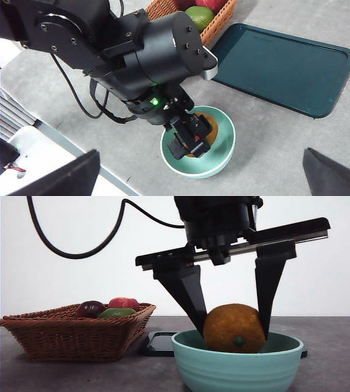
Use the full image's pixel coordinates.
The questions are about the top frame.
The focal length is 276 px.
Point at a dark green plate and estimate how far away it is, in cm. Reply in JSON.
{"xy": [282, 70], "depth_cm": 53.0}
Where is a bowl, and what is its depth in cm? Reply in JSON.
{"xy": [224, 153], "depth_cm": 43.3}
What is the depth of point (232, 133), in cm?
42.4
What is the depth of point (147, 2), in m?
0.782
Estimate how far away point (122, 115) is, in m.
0.563
